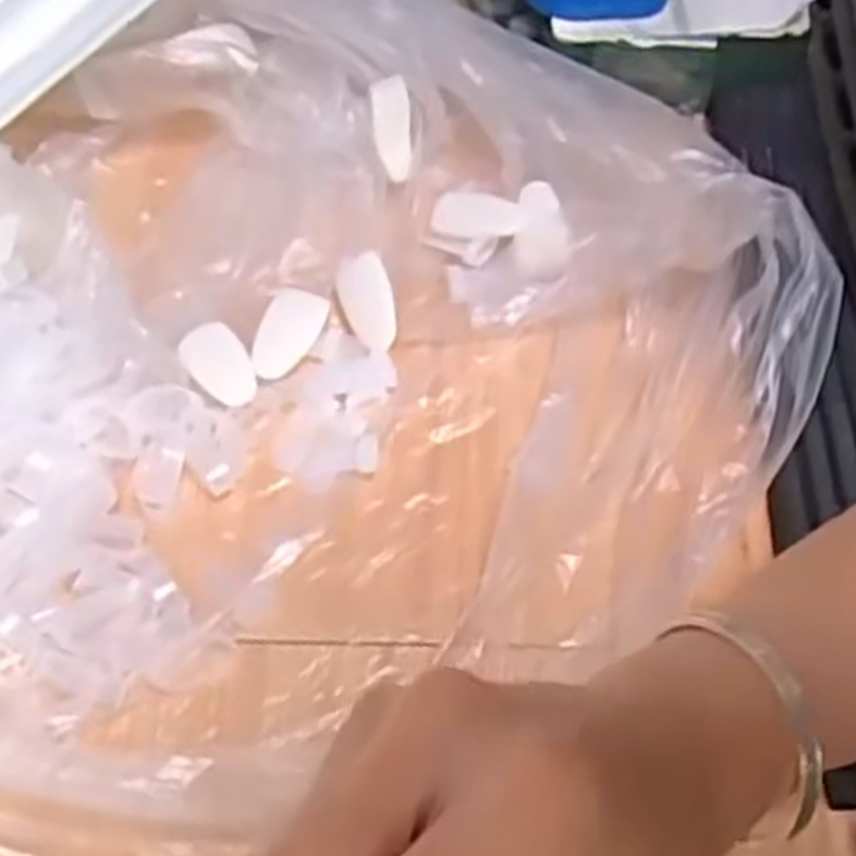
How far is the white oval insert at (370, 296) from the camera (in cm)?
46.1
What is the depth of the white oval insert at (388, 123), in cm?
48.1
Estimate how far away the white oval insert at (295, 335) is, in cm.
45.7
